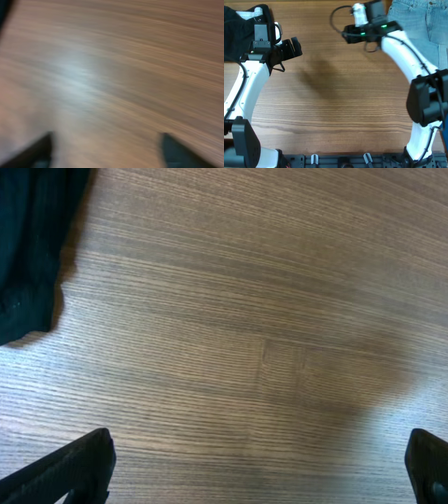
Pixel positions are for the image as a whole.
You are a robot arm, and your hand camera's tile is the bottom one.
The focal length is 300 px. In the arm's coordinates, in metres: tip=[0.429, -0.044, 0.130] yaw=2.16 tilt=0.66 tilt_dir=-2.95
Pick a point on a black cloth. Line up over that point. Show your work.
Black cloth: pixel (10, 252)
Going straight down, the gripper lands at: (206, 406)
Gap right in the image ~ -0.118 m
Gap up in the image ~ 0.088 m
Image right, in the arm's axes = (cos(yaw), sin(yaw)) = (cos(2.16), sin(2.16)) = (-0.556, 0.831)
Image up, in the arm's axes = (-sin(yaw), cos(yaw)) = (-0.831, -0.556)
Move = gap right * image right + gap up * image up = -0.118 * (-0.556, 0.831) + 0.088 * (-0.831, -0.556) = (-0.008, -0.147) m
New position = tip + move = (0.429, -0.044) + (-0.008, -0.147) = (0.421, -0.191) m
Distance to move = sqrt((-0.008)**2 + (-0.147)**2) = 0.147 m
Lined up already (within 0.02 m)? 0.147 >= 0.02, so no
